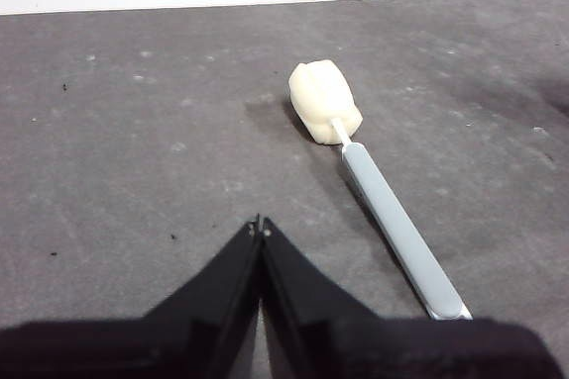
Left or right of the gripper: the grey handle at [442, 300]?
Right.

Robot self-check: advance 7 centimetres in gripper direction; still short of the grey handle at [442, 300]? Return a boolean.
True

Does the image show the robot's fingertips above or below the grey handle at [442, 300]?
Above.

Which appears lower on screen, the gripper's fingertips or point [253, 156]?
The gripper's fingertips.

